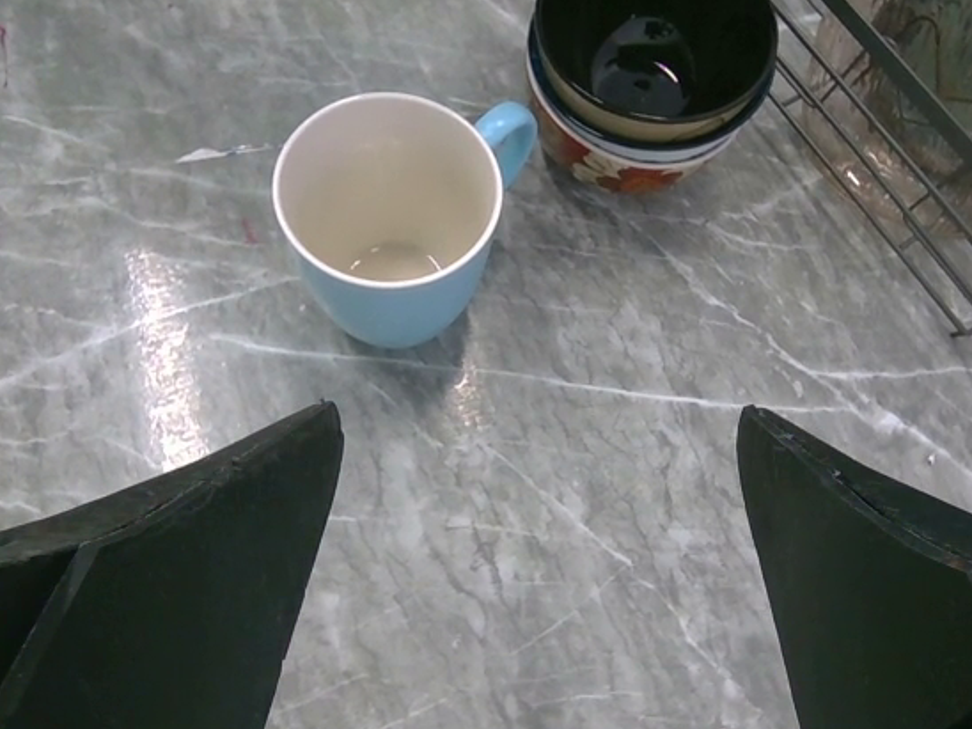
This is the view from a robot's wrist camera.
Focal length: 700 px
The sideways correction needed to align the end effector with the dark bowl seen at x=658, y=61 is 5.5 centimetres to the right.
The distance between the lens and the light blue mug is 30.7 centimetres.
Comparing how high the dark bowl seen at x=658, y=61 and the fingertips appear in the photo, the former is higher.
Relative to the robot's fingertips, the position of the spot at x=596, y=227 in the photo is higher.
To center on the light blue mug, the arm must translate left.
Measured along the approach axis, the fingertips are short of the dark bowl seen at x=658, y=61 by 26.4 centimetres.
